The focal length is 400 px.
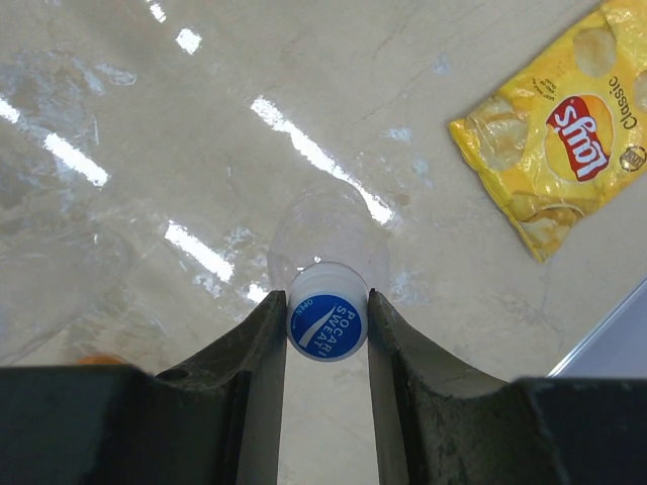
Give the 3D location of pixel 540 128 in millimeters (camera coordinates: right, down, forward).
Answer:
(190, -109, 359)

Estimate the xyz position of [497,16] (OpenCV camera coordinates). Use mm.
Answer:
(151, -211, 357)

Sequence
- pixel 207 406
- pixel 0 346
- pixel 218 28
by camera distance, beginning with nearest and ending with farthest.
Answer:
pixel 207 406, pixel 218 28, pixel 0 346

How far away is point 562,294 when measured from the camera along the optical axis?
441 mm

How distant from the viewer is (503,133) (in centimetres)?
36.0

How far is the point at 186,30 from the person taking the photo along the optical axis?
327 mm

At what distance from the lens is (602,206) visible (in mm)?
406

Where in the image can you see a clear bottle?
(329, 227)

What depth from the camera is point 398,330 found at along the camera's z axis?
0.324 ft

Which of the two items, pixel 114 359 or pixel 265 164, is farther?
pixel 114 359

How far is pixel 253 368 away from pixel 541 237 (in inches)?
15.34

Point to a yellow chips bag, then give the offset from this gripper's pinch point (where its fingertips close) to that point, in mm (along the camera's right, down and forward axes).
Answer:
(561, 131), offset (213, -125, 213)

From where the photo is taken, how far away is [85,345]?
38.2 cm

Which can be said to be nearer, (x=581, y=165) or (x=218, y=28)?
(x=218, y=28)

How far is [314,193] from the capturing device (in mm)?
374

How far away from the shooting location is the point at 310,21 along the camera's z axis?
1.108 feet

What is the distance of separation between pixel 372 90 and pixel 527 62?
0.497 ft

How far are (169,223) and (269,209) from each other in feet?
0.303

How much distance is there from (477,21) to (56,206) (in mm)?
411
